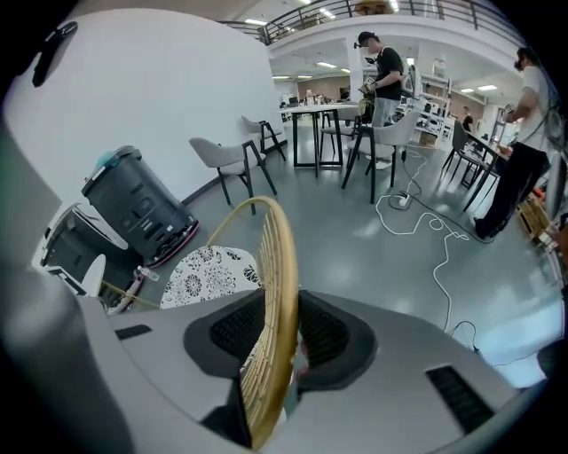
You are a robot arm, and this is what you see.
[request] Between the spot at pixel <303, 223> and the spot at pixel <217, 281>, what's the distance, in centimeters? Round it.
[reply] roughly 80 centimeters
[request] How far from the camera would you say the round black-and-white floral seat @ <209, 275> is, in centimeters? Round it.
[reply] roughly 37 centimeters
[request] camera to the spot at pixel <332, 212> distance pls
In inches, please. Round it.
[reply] roughly 42 inches
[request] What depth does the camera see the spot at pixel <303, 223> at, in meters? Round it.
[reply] roughly 1.05 meters
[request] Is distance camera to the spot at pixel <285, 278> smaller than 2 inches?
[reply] no
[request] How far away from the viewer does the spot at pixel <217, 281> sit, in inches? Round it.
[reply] roughly 14 inches
